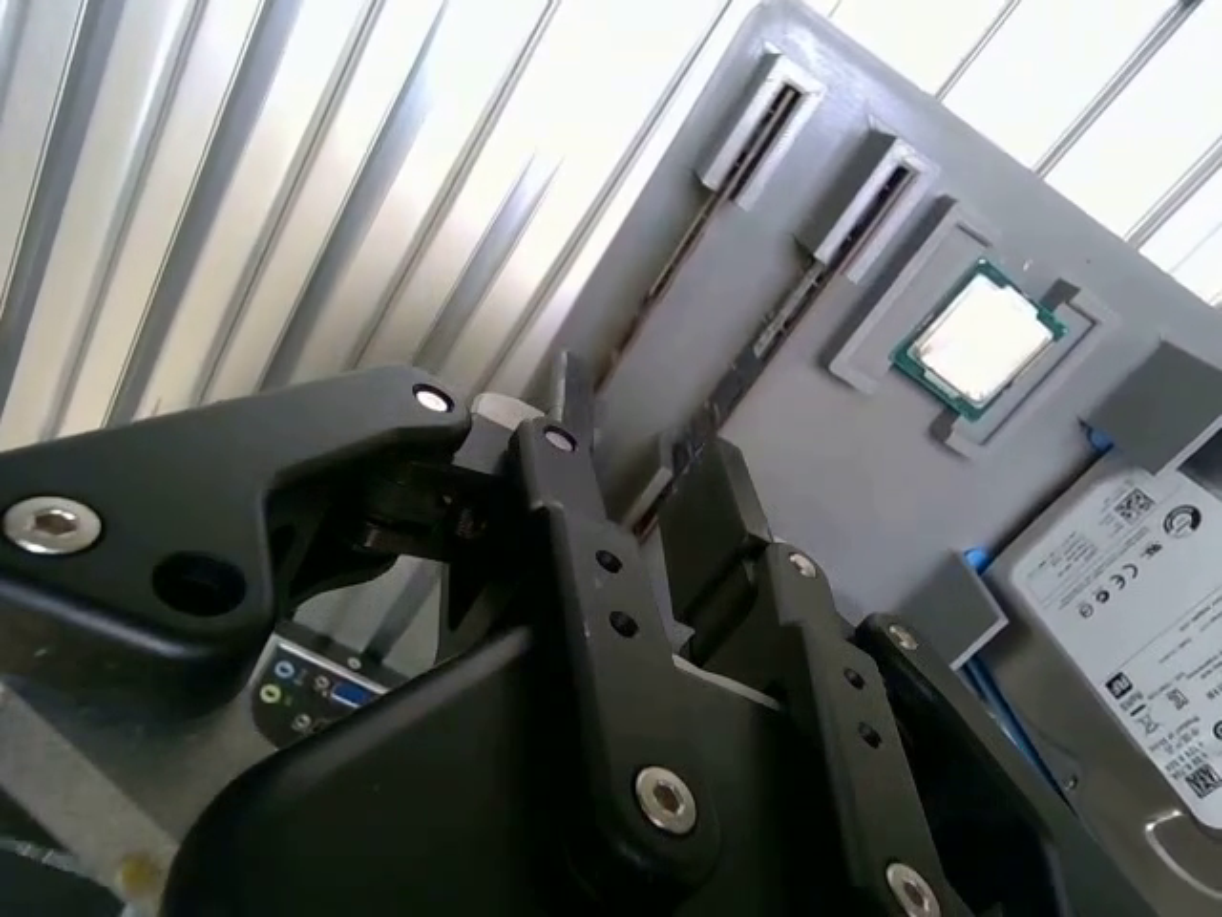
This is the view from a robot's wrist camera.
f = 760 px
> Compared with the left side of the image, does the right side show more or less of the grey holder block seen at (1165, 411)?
more
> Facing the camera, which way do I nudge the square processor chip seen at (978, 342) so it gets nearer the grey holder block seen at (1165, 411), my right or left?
left
